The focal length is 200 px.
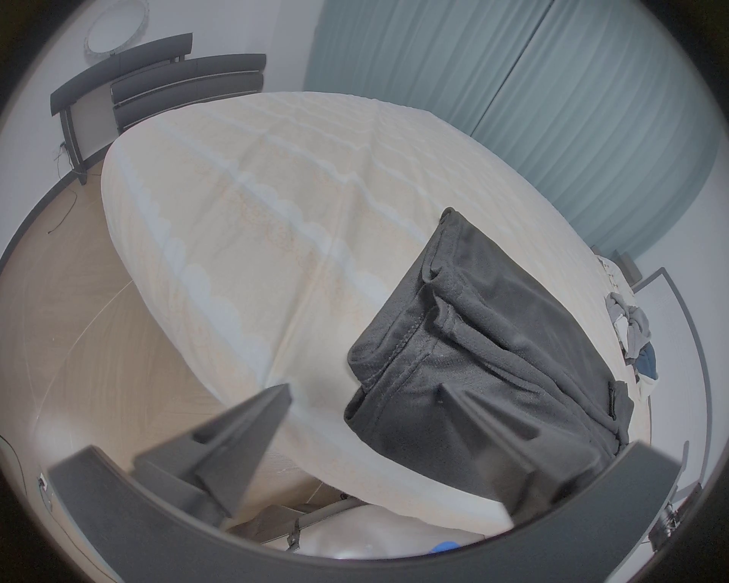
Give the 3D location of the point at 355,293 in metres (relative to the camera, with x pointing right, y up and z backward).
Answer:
(-0.004, -0.001, -0.114)

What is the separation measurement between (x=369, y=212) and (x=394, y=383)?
0.422ft

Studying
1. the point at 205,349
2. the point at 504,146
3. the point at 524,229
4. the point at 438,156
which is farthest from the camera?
the point at 504,146

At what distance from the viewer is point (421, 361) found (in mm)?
99

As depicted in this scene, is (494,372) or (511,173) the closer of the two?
(494,372)

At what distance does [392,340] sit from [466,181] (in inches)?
13.27

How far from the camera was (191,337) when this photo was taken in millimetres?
88

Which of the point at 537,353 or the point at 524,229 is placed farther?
the point at 524,229

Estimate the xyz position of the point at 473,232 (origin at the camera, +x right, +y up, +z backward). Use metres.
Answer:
(0.115, 0.062, -0.184)

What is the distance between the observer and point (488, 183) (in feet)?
1.146

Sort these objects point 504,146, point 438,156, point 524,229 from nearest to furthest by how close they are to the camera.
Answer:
point 524,229, point 438,156, point 504,146

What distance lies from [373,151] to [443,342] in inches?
9.98

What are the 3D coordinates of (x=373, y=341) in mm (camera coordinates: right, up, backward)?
(5, -26, -101)

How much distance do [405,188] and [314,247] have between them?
0.458 ft

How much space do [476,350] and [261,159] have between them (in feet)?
0.770

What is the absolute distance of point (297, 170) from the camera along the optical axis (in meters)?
0.158

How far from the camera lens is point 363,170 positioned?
192 millimetres

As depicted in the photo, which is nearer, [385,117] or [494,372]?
[494,372]

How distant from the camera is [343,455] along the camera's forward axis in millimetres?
80

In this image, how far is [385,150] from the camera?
24.8 cm

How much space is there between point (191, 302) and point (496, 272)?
23.0cm

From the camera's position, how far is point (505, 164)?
745 millimetres

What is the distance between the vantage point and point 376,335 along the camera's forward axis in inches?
4.08
